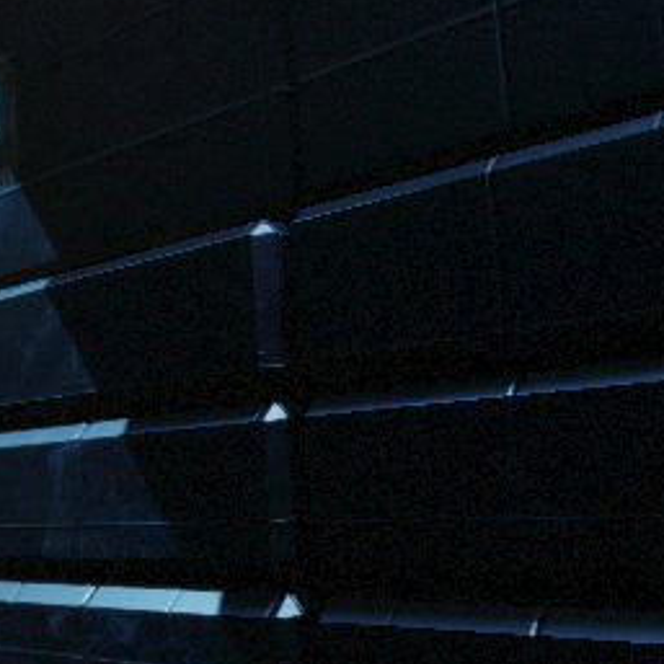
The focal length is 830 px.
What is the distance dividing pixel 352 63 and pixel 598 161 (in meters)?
1.63

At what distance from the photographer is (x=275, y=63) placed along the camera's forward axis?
15.1 ft

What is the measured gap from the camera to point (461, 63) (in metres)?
3.77

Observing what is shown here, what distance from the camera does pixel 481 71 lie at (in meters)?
3.70

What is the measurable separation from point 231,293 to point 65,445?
5.40 ft

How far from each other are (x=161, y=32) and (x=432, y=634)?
12.5 ft

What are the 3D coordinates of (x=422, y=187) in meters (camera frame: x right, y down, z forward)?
(0.42, -0.65, 3.67)

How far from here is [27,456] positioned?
5.69 meters

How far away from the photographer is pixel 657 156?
9.50ft

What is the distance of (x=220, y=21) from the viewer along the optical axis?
491 centimetres

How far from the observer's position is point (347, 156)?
13.9ft

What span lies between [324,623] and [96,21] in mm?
4031

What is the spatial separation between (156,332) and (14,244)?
1938mm

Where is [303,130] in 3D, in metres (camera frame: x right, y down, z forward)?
(-0.11, -1.06, 4.45)

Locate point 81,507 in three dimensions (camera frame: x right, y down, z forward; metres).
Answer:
(-1.38, 1.02, 5.29)

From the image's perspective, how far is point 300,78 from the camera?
4474 mm

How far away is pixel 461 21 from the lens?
12.4 feet
